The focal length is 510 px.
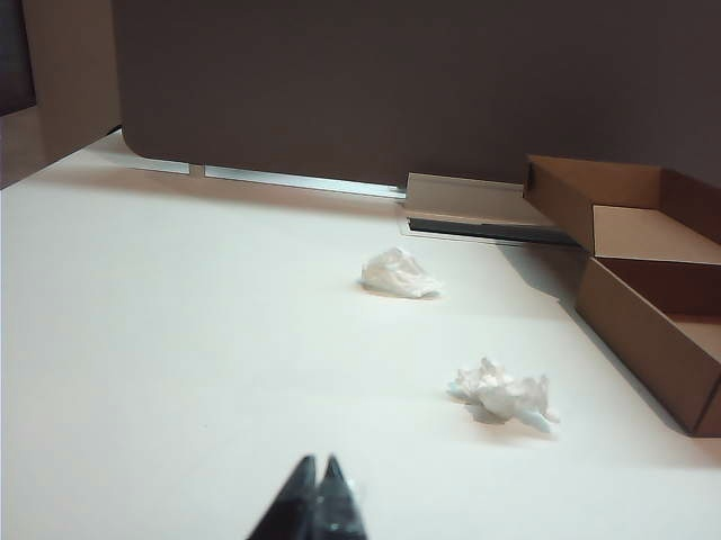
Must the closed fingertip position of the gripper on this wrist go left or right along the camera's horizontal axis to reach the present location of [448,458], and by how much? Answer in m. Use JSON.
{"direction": "right", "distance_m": 0.059}

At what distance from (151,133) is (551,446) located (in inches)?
26.39

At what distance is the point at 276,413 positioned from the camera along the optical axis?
0.345 metres

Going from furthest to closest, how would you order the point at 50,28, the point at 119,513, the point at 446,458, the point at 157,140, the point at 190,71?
1. the point at 50,28
2. the point at 157,140
3. the point at 190,71
4. the point at 446,458
5. the point at 119,513

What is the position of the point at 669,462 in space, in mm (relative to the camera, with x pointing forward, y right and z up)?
(348, 203, -130)

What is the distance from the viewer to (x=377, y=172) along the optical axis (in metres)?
0.776

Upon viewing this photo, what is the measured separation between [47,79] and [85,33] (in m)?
0.186

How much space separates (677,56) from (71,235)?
31.29 inches

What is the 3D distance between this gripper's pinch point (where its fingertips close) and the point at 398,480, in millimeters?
230

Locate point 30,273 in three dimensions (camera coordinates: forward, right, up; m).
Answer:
(0.470, -0.310, -0.002)

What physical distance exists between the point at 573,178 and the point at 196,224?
0.487 m

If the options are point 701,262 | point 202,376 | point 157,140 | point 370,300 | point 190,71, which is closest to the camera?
point 202,376

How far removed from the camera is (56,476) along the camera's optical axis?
0.924ft

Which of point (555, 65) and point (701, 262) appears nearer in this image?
point (701, 262)

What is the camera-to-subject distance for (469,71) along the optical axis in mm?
705

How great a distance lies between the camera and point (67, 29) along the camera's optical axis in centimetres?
141.1

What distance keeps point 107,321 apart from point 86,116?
136.6 cm

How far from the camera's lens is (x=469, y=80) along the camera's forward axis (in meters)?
0.711

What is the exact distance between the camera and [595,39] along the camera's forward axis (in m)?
0.687

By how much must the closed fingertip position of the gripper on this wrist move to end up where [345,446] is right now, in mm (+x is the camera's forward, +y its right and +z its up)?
(232, -7, -74)

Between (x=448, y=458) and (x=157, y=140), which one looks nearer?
(x=448, y=458)

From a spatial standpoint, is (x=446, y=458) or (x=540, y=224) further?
(x=540, y=224)

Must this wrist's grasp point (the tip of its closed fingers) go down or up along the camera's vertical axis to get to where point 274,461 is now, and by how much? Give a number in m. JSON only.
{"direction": "down", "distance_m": 0.077}

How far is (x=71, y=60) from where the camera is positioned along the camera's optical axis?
144.9 centimetres

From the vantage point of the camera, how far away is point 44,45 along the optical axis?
4.701ft

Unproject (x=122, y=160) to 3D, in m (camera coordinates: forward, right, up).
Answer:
(0.808, -0.389, 0.175)

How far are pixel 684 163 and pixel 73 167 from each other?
90.6 centimetres
